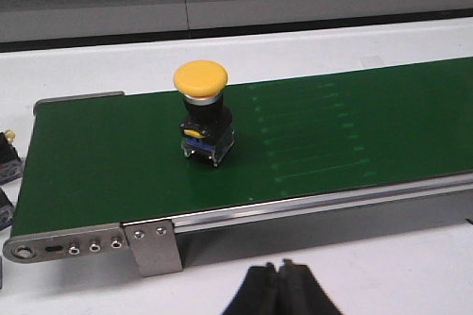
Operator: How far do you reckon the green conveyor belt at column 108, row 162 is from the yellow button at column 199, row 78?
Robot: 0.108 m.
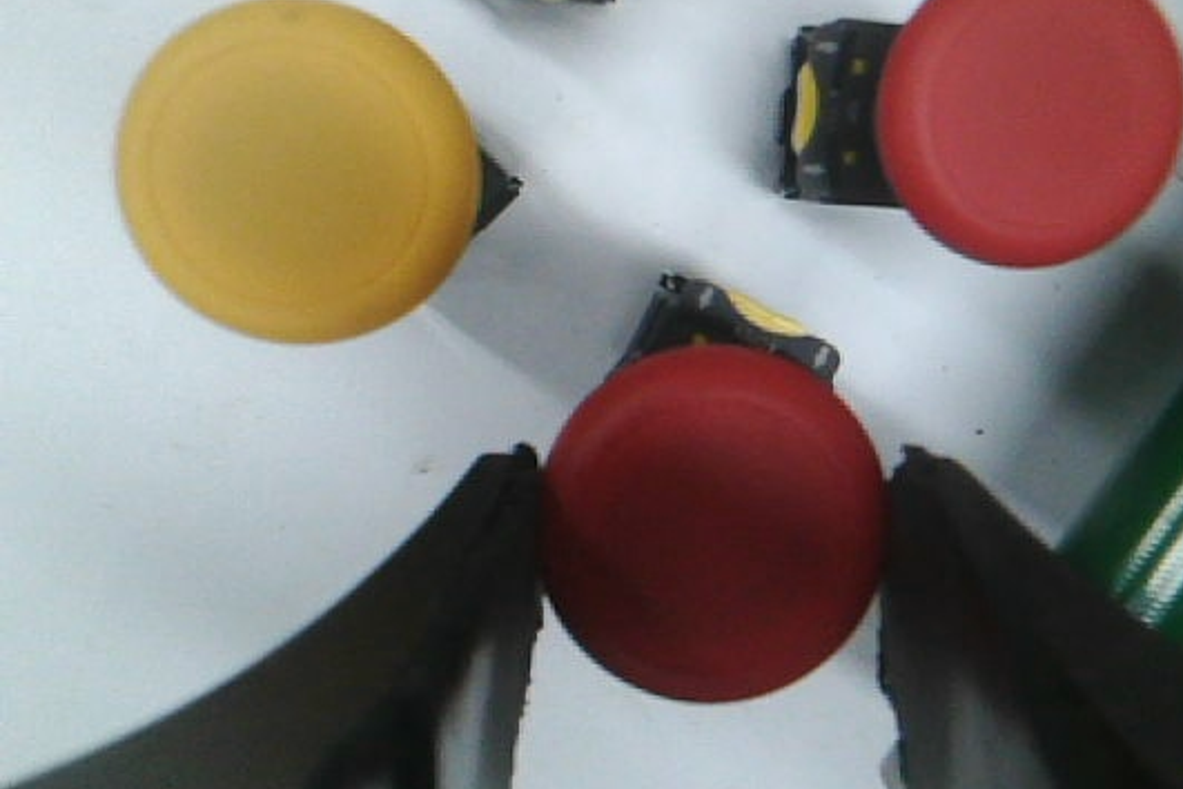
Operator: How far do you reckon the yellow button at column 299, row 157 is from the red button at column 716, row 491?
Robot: 0.058 m.
